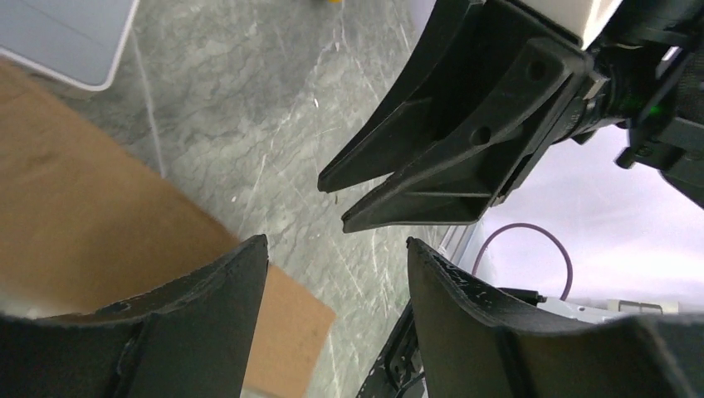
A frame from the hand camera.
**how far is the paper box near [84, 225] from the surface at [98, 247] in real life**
Roughly 0.009 m

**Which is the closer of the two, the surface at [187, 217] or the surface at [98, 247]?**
The surface at [98, 247]

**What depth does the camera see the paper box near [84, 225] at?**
Roughly 0.118 m

